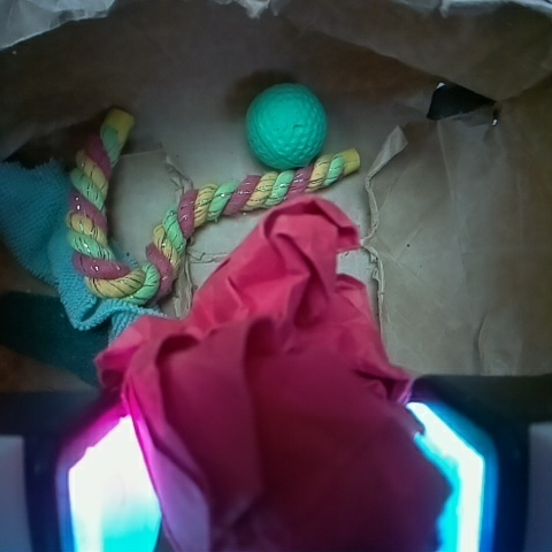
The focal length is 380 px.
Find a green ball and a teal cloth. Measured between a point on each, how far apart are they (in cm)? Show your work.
Green ball: at (285, 127), depth: about 18.7 cm
Teal cloth: at (24, 220), depth: about 19.3 cm
Difference across the image: about 14.3 cm
Depth difference = 19.3 - 18.7 = 0.6 cm
Straight-line distance = sqrt(difference across the image^2 + depth difference^2) = sqrt(14.3^2 + 0.6^2) = 14.3 cm
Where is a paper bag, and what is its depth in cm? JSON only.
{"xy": [506, 230], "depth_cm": 19.4}
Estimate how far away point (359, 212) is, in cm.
22.2
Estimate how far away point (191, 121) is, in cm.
21.5
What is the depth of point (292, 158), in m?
0.20
